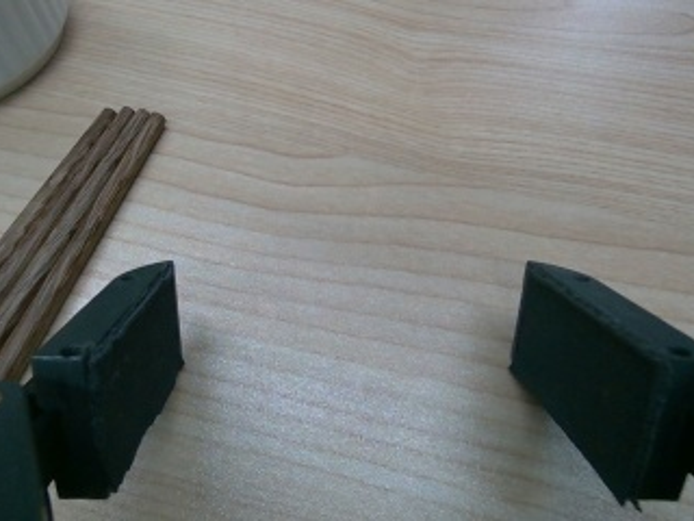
Prompt: what is distance of pixel <391, 428> to the camera
Response: That's 9.8 centimeters.

Prompt: distance pixel <593, 270> and pixel <397, 116>
Response: approx 6.7 centimeters

Prompt: Which is the more faraway one, pixel <586, 142> or pixel <217, 209>?
Response: I think pixel <586, 142>.

Prompt: I'd like to know the distance between pixel <217, 209> and pixel <454, 491>.
Response: 8.5 centimeters

Prompt: how much behind pixel <454, 491> is pixel <593, 270>
Response: That's about 2.8 centimeters.

Prompt: What distance separates pixel <391, 428> from pixel <586, 142>?
Response: It's about 10.1 centimeters.

Prompt: Range to pixel <417, 209>?
Response: About 12.6 centimeters from the camera.

Prompt: How far is pixel <397, 116> from where the picture was taken?
Response: Pixel <397, 116> sits about 14.2 centimeters away.

